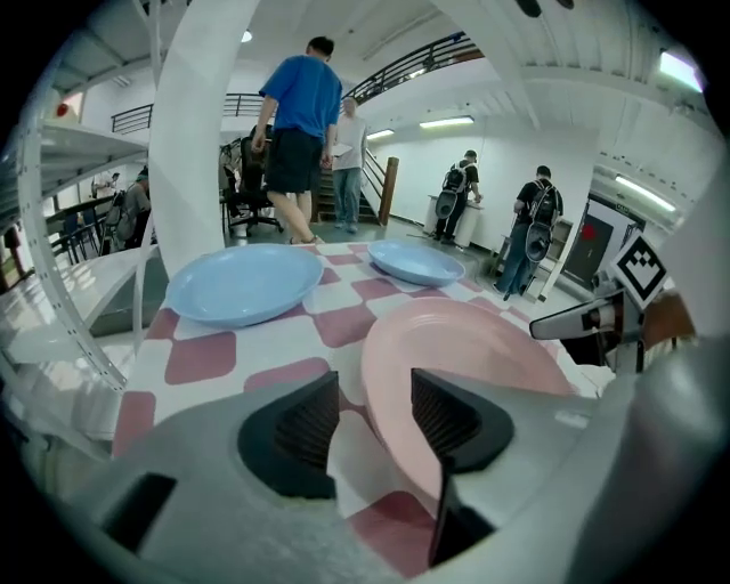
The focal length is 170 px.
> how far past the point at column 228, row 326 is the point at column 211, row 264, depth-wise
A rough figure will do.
The point at column 211, row 264 is farther by 9cm.
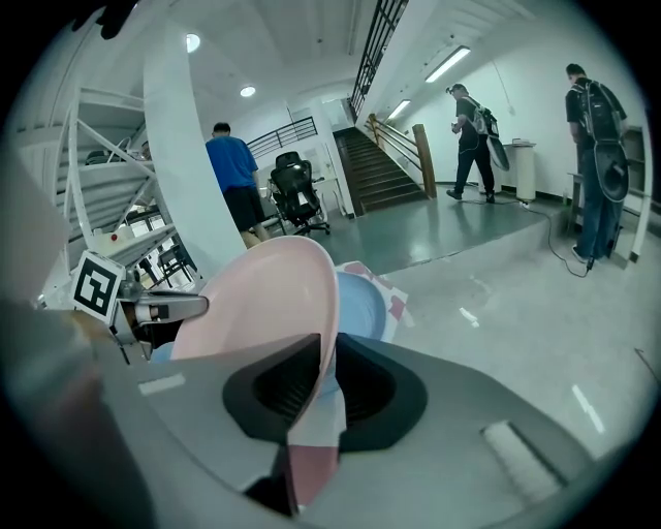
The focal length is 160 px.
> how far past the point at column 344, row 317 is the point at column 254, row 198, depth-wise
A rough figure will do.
The point at column 254, row 198 is farther by 108cm.
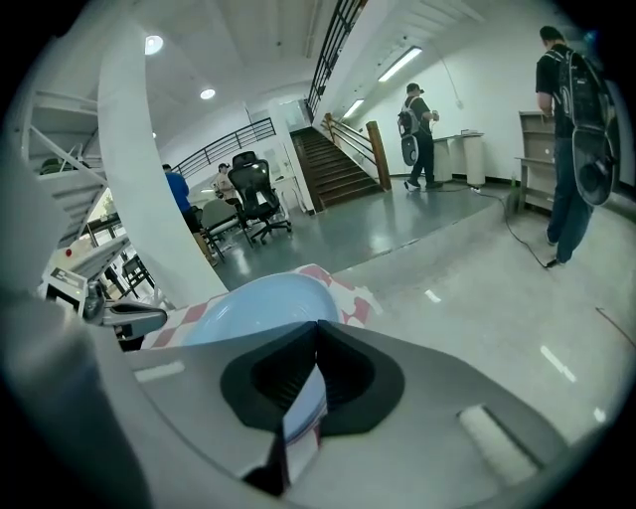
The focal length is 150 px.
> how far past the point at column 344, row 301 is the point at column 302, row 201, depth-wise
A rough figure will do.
The point at column 302, row 201 is farther by 247cm.
